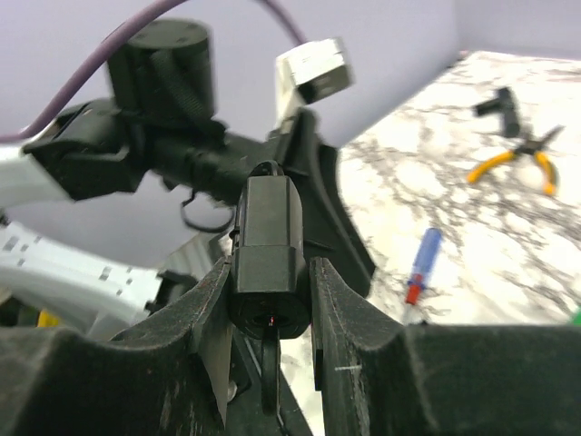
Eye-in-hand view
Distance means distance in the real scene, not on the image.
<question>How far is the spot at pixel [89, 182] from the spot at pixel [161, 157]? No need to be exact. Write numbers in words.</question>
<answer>Sixty-two millimetres</answer>
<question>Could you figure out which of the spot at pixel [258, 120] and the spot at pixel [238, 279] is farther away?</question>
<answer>The spot at pixel [258, 120]</answer>
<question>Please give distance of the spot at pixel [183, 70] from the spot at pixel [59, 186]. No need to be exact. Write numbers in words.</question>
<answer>One hundred fifty-three millimetres</answer>
